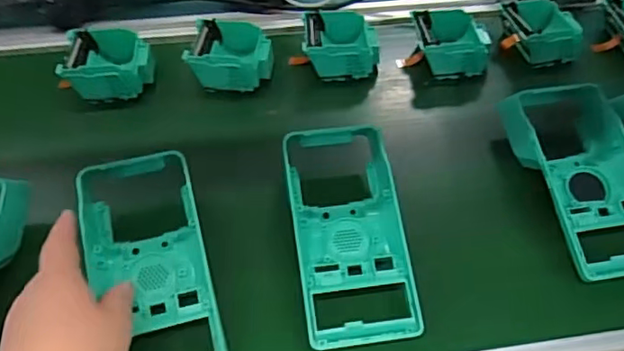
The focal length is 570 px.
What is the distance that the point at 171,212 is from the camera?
48.5 centimetres

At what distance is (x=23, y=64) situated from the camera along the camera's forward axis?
550mm

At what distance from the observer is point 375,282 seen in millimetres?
412

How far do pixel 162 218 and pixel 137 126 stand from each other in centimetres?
12.0

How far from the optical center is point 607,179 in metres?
0.473

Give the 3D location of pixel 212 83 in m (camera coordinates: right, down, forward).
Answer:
(-0.098, -0.091, 0.561)

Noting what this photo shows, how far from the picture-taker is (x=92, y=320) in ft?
1.124

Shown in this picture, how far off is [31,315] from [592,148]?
46.8 cm

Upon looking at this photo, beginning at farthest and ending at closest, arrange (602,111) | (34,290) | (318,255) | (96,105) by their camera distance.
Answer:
(96,105)
(602,111)
(318,255)
(34,290)

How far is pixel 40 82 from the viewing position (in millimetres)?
562

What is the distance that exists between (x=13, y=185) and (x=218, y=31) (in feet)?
0.870

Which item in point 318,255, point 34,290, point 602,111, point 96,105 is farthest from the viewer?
point 96,105

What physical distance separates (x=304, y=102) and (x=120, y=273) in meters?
0.257

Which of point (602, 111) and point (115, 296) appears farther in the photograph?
point (602, 111)

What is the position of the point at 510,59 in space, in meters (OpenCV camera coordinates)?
(0.222, -0.129, 0.632)

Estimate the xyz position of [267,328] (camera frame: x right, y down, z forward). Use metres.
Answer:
(-0.032, 0.111, 0.413)

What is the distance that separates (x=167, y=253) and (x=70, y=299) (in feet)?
0.301

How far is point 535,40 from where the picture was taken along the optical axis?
0.586 m

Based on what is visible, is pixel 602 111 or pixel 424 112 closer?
pixel 602 111

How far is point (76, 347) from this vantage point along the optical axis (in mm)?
326

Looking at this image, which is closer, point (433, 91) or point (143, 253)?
point (143, 253)

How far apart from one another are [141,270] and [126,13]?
38.2 centimetres

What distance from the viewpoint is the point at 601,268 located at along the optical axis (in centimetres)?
42.7
